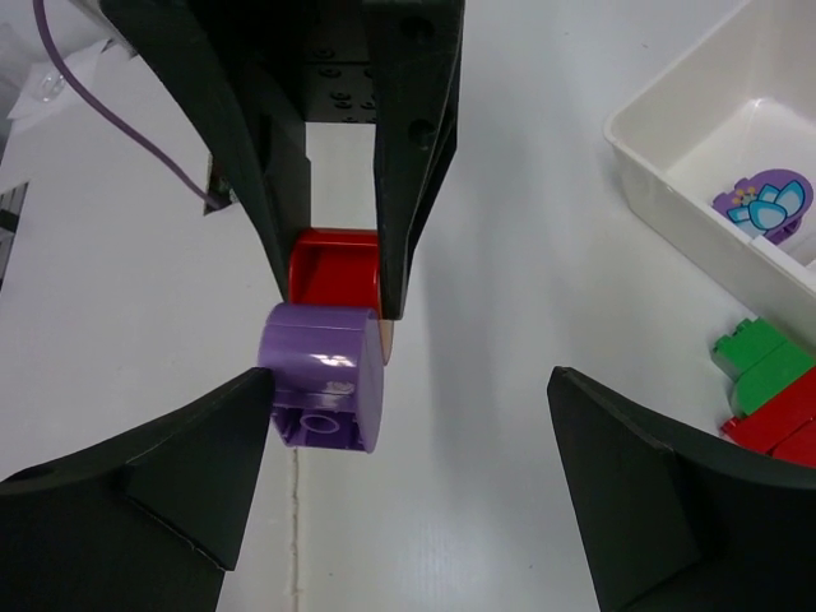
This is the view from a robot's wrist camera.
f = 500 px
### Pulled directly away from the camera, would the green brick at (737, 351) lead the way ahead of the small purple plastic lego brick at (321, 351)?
yes

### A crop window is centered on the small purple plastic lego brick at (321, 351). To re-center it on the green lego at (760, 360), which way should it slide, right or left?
right

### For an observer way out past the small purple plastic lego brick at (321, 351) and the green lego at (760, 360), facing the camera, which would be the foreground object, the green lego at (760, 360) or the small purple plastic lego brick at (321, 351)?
the green lego

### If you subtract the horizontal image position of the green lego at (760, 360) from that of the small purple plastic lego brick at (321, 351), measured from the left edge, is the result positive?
no

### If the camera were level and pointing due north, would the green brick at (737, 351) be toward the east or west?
east

